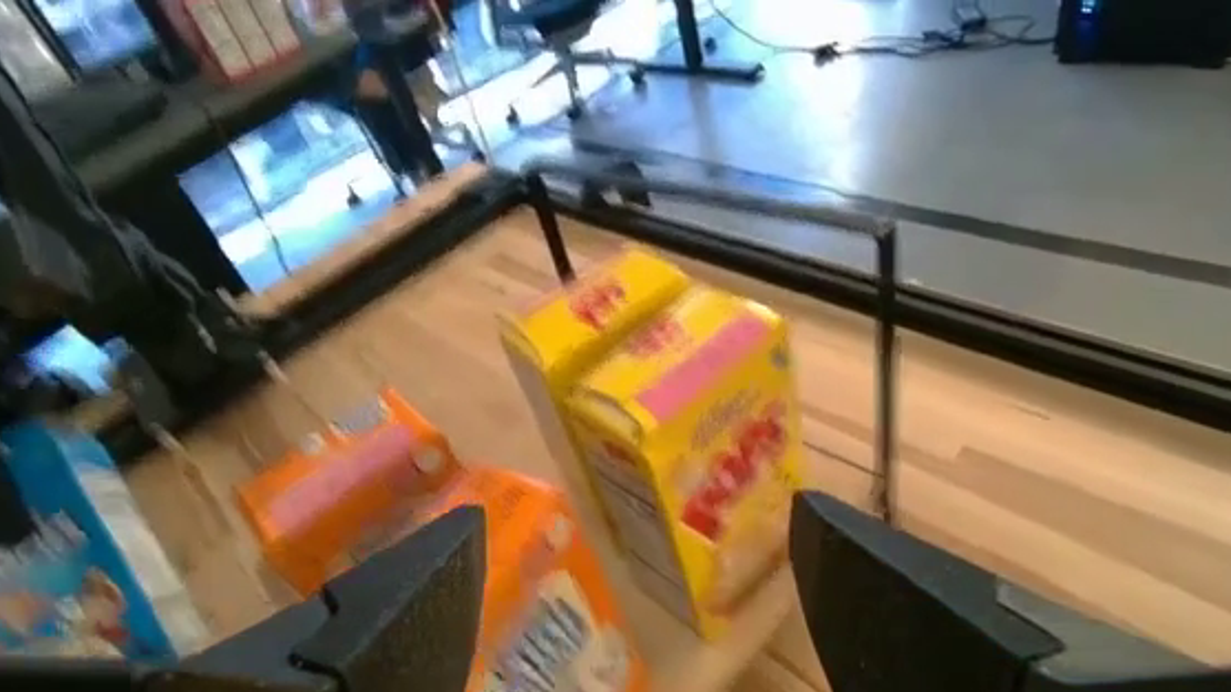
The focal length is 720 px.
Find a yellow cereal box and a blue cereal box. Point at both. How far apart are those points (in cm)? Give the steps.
Yellow cereal box: at (684, 416), depth: about 23.5 cm
Blue cereal box: at (76, 593), depth: about 29.3 cm
Offset in the image plane: about 25.2 cm
Depth offset = 29.3 - 23.5 = 5.8 cm
Straight-line distance = sqrt(offset in the image plane^2 + depth offset^2) = sqrt(25.2^2 + 5.8^2) = 25.9 cm
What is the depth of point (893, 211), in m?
2.163
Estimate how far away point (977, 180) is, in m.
2.156
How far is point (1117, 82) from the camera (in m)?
2.321
